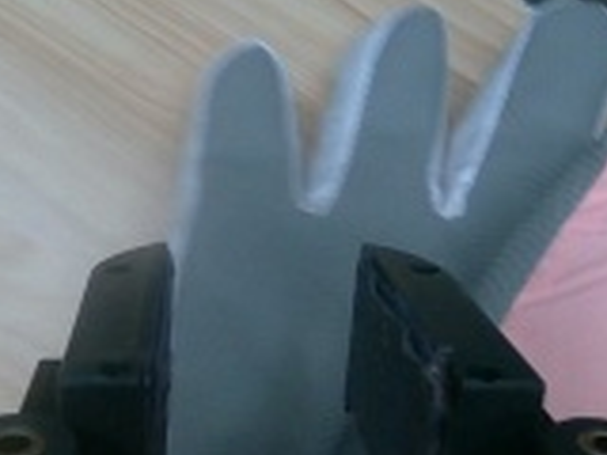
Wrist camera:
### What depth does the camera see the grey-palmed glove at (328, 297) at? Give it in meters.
0.142 m

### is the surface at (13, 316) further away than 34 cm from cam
no

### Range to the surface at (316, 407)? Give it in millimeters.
124 mm

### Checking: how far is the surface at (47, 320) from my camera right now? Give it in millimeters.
169 mm

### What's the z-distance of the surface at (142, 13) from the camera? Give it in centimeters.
21.8 cm

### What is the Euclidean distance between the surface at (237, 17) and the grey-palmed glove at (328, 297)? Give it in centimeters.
10.9 cm

